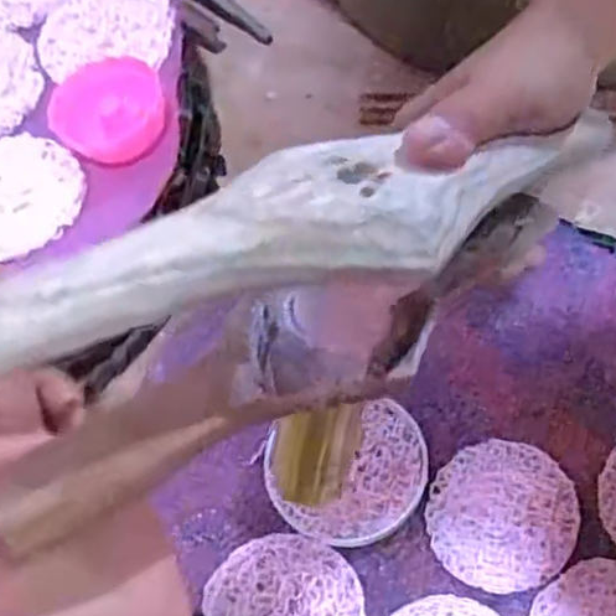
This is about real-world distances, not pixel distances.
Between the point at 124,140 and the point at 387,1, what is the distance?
200 mm

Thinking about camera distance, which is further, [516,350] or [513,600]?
[516,350]

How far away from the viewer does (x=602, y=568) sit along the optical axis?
15.12 inches

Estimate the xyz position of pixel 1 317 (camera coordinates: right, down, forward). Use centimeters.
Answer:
(-7.0, 0.4, 20.5)

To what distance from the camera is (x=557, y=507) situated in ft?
1.323

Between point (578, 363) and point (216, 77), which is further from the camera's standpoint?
point (216, 77)

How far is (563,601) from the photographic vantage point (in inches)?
14.93

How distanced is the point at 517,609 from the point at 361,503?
9.9 centimetres

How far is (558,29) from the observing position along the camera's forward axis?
319 millimetres

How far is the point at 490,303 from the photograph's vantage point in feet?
1.542

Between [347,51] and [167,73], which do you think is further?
[347,51]

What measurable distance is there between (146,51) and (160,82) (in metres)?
0.039

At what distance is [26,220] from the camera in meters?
0.464

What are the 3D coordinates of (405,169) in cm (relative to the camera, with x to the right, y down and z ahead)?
(3.4, -4.5, 28.1)

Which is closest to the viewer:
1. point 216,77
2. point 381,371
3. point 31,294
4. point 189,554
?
point 31,294

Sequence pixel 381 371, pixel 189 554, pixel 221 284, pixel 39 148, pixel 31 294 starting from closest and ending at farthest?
pixel 31 294
pixel 221 284
pixel 381 371
pixel 189 554
pixel 39 148

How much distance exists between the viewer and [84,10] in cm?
53.3

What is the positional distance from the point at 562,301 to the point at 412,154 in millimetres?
222

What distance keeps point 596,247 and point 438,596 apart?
0.230 meters

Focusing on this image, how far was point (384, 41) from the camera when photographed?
1.923ft

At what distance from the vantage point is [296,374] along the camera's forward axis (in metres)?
0.277

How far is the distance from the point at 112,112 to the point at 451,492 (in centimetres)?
27.5

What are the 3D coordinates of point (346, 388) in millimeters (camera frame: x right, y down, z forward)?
(14, 28, 279)
